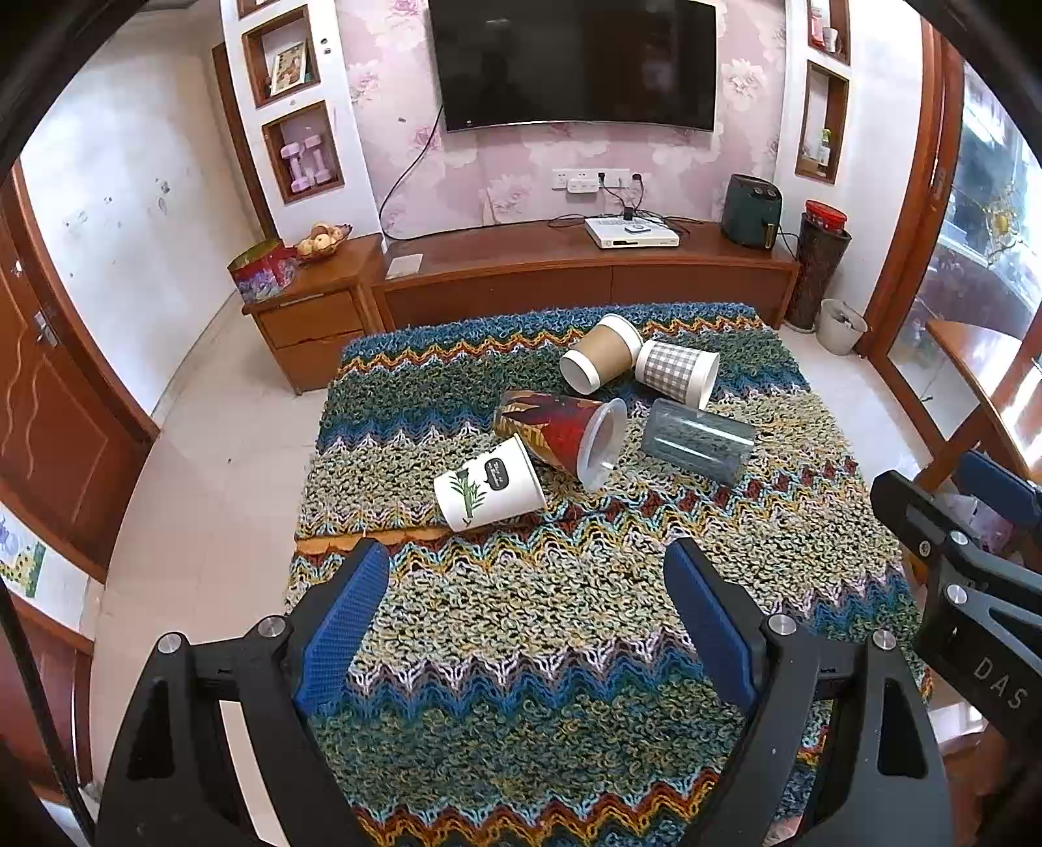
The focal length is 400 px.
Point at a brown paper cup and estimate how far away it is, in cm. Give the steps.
Location: (603, 352)
Opposite edges: (570, 386), (634, 327)
Span in the image = √((634 − 570)² + (386 − 327)²) = 87 px
True span ≈ 10.2 cm
Depth = focal length × true span / span in the image = 400 × 10.2 / 87 = 46.9 cm
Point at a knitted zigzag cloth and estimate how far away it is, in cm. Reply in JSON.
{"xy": [521, 626], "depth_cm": 30.9}
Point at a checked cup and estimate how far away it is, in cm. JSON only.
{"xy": [678, 372], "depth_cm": 40.7}
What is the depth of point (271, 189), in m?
1.140
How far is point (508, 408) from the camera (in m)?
0.388
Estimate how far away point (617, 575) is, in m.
0.331
